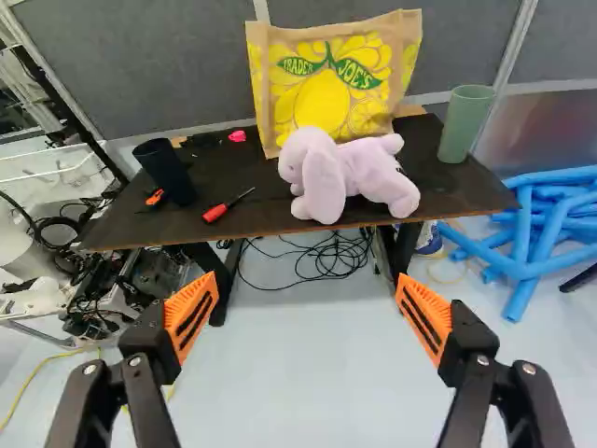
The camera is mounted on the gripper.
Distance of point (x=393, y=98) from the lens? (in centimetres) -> I'd estimate 65.8cm.
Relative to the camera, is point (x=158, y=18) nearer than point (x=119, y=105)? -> yes
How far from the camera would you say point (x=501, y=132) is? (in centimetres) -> Roughly 104.9cm from the viewpoint.
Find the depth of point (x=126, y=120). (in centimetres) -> Estimated at 95.5cm.
